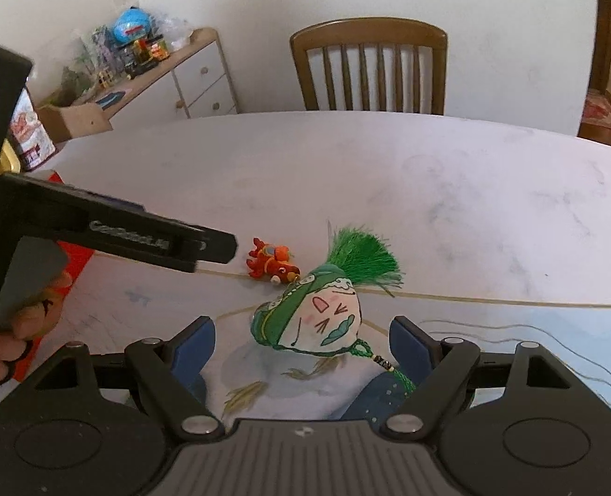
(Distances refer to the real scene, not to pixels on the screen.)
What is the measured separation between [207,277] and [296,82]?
0.995 meters

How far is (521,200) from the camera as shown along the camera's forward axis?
30.3 cm

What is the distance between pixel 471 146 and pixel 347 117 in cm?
17.4

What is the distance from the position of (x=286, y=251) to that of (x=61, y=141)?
75.6 cm

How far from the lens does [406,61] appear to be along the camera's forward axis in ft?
2.872

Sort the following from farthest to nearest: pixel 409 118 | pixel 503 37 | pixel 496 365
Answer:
pixel 503 37 > pixel 409 118 > pixel 496 365

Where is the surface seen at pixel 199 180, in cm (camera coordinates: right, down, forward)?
(-13.3, -8.3, 41.7)

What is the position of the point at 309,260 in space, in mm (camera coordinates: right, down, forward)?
(3, 11, 301)

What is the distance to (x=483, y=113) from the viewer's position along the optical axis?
1.005m

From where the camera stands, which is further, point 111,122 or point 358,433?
point 111,122

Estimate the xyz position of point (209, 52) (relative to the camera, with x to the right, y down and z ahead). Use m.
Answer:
(-0.313, -0.639, 0.988)

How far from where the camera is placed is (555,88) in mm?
841

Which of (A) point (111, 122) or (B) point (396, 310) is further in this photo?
(A) point (111, 122)

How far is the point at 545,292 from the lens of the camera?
0.233 m

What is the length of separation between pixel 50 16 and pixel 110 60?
27.6cm

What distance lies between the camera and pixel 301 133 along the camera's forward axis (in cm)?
44.6

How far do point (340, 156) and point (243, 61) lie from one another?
0.911 metres

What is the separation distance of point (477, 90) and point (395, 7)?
37.5 centimetres

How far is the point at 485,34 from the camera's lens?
0.805m

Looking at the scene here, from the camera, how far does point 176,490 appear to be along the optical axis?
0.130ft

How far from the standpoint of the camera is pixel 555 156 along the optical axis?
33.9 centimetres

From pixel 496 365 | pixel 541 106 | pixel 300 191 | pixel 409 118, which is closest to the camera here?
pixel 496 365

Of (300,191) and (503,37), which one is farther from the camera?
(503,37)
